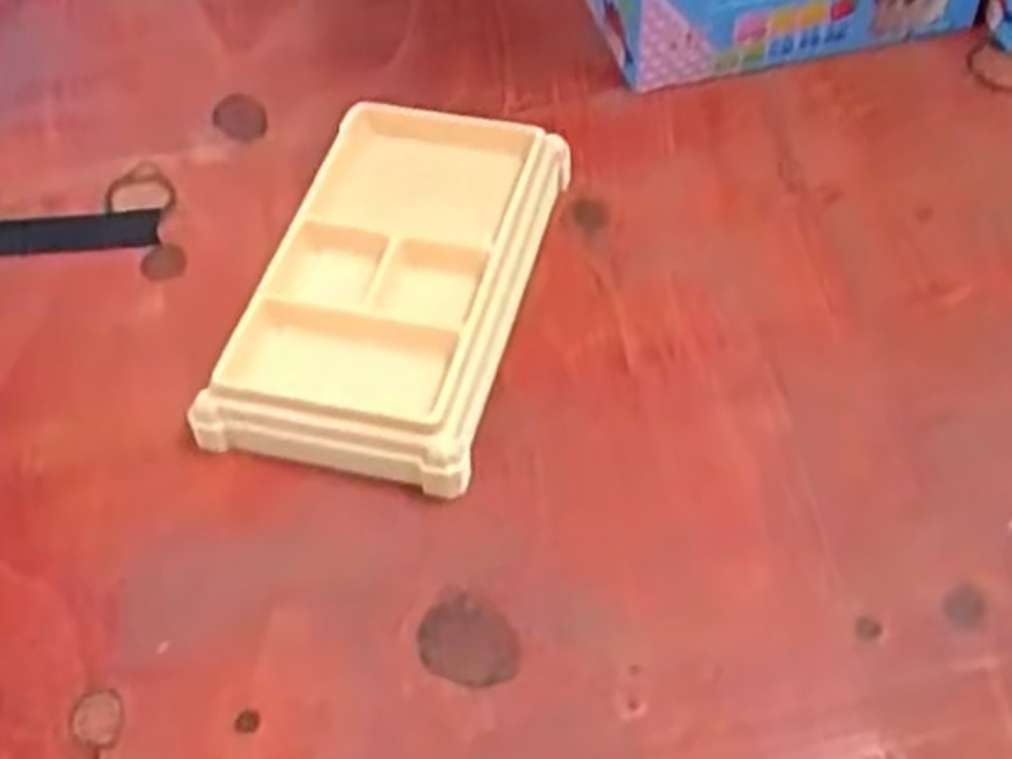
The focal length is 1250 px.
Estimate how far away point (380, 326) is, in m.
0.382
